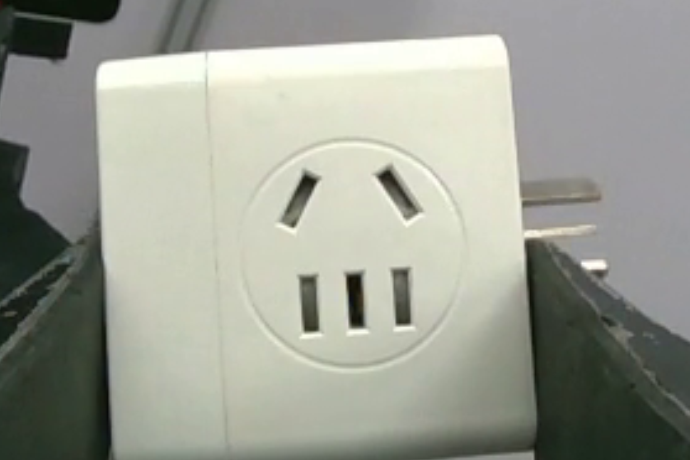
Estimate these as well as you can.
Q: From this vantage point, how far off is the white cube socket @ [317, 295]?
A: 13.4 centimeters.
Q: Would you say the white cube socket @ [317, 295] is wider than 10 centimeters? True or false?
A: False.
